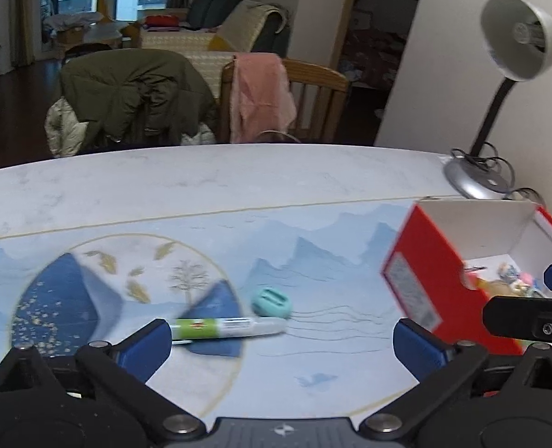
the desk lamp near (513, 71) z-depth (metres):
0.409
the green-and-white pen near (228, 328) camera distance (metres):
0.299
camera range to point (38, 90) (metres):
2.619
